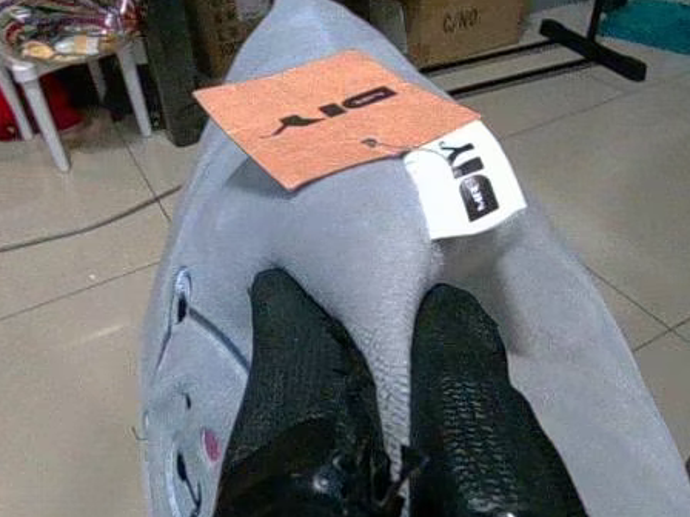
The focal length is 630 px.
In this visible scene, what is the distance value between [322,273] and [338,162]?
1.06 inches

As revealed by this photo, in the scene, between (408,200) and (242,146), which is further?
(242,146)

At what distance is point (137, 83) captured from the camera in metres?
1.297

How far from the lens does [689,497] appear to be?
142mm

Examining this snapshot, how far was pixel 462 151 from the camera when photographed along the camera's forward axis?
106 millimetres

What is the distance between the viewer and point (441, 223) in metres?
0.090

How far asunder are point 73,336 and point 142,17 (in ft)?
2.084

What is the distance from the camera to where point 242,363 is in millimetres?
116

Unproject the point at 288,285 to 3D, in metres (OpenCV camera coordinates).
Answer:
(-0.008, 0.004, 0.084)

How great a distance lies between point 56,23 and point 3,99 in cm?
31.0

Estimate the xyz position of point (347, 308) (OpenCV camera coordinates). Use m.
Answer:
(0.000, 0.006, 0.076)

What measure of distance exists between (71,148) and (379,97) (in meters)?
1.388

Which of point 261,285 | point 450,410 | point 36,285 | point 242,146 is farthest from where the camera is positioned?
point 36,285

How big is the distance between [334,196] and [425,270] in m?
0.022

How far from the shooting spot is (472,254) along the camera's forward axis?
0.097 meters

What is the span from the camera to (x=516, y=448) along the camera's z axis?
6.2 cm

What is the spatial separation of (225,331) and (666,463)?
100mm

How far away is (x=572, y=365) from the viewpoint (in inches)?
5.14

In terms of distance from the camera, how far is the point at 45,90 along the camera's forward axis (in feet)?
4.416

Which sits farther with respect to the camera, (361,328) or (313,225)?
(313,225)

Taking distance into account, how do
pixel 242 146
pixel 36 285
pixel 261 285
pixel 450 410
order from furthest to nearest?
pixel 36 285, pixel 242 146, pixel 261 285, pixel 450 410

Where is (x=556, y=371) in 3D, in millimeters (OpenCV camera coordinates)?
(42, 22, 127)

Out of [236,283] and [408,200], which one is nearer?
[408,200]
